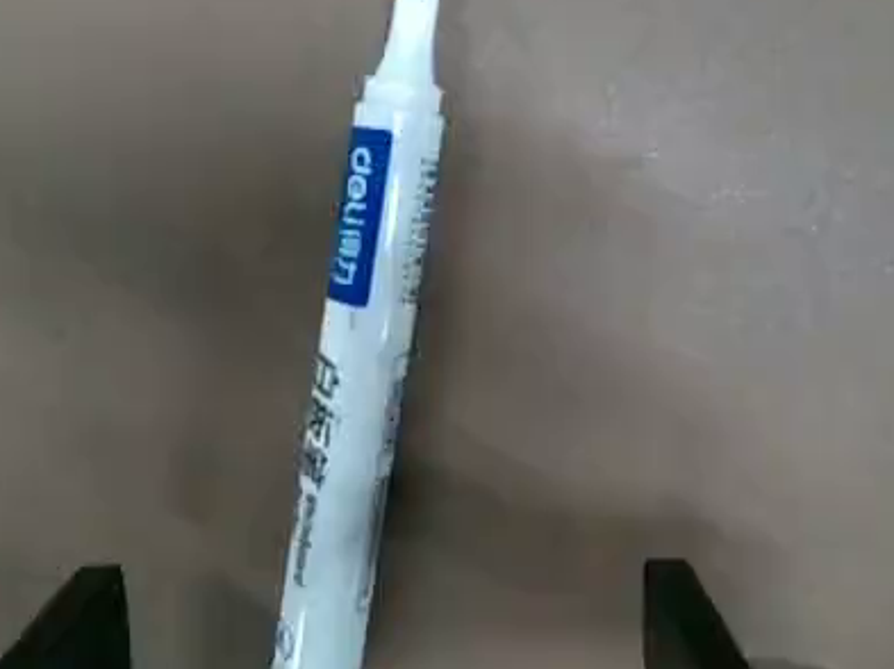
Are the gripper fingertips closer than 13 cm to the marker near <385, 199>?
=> yep
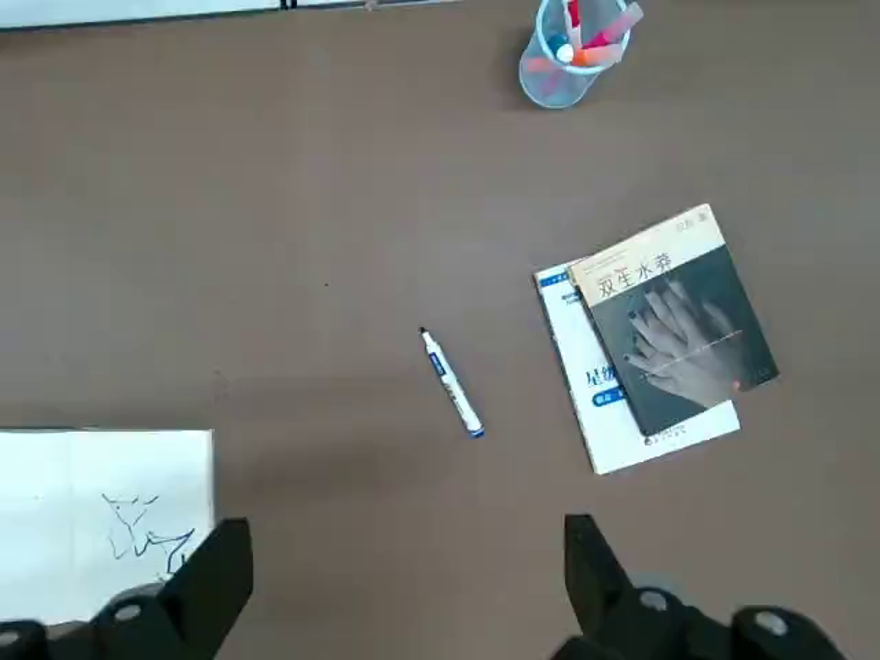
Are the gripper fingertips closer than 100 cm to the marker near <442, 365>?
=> yep
